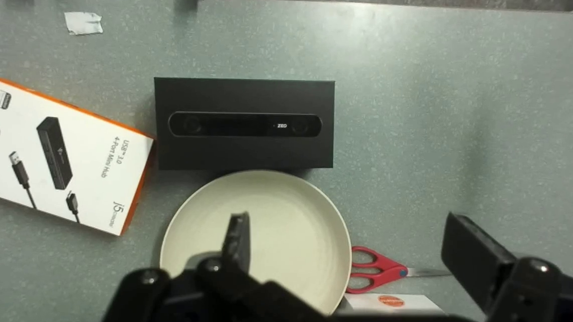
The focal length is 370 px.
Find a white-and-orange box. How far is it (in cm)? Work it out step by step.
Pixel: (60, 158)
Endpoints: (35, 207), (69, 104)
Size in the image = √((69 − 35)² + (207 − 104)²) = 108 px
Actual size ≈ 12.6 cm
Depth = focal length × actual size / size in the image = 370 × 12.6 / 108 = 43.2 cm
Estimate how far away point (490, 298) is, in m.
0.13
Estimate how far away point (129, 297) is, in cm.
10.0
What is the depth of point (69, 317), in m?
0.49
